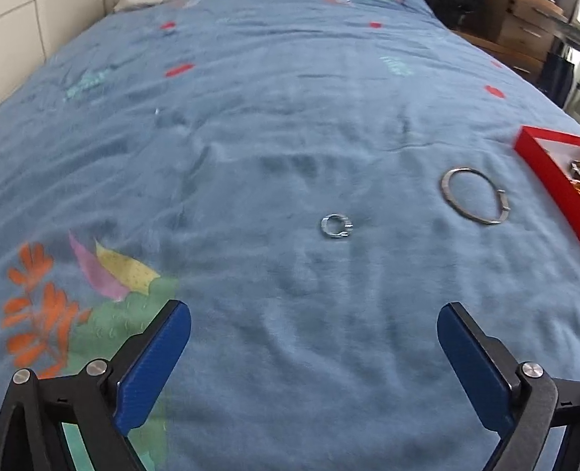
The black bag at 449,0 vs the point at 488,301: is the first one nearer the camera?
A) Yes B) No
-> B
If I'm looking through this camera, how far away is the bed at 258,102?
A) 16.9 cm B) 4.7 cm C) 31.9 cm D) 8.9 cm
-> C
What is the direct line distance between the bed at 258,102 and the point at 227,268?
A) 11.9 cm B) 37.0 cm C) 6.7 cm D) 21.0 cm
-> D
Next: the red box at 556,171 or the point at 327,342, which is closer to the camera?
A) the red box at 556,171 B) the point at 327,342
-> B
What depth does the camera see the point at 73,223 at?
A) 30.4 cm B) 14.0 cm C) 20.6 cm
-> C
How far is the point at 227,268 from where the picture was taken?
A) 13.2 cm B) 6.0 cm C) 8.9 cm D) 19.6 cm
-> D
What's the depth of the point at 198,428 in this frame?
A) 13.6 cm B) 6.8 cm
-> A
